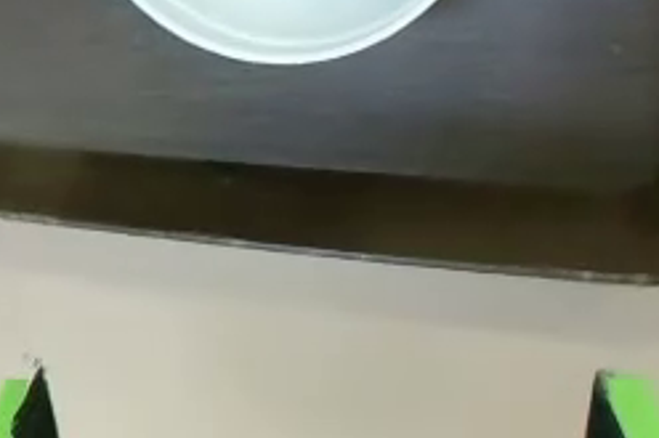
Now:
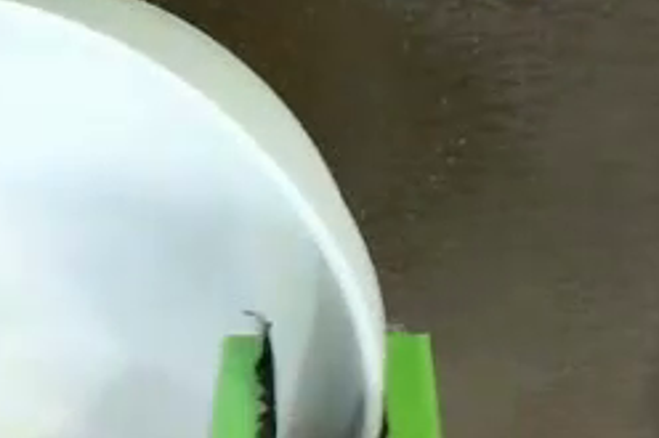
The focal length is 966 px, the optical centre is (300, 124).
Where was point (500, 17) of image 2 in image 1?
out of view
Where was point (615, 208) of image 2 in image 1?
out of view
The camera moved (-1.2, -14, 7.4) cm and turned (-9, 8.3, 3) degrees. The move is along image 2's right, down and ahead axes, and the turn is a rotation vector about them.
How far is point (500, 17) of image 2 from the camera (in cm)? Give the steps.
In image 1: out of view, so can't triangulate
Depth by eye: about 15.6 cm
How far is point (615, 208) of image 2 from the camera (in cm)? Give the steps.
In image 1: out of view, so can't triangulate
Depth by eye: about 16.8 cm
